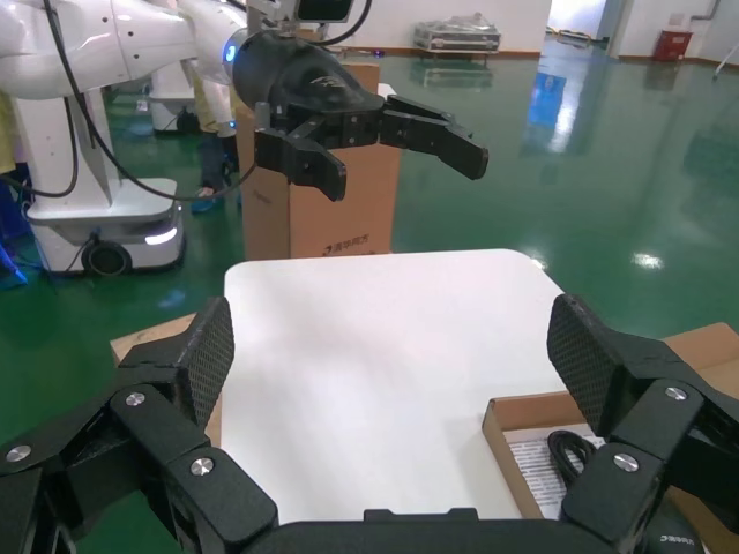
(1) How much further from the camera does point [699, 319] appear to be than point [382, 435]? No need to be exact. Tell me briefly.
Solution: 134cm farther.
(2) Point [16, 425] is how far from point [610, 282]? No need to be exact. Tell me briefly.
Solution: Roughly 224cm in a straight line.
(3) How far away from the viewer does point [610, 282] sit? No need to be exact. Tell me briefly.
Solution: Depth: 217cm.
